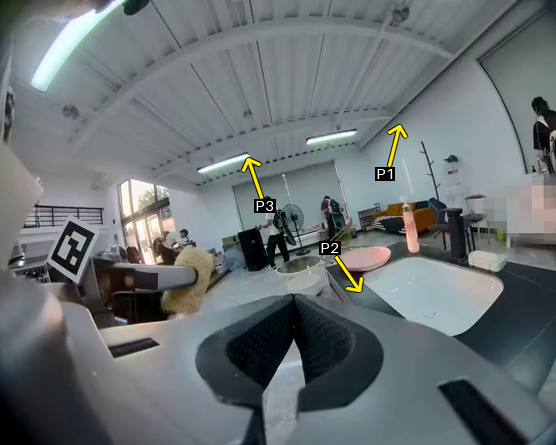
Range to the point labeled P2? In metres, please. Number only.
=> 0.44
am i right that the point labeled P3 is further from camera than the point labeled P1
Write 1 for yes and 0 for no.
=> 1
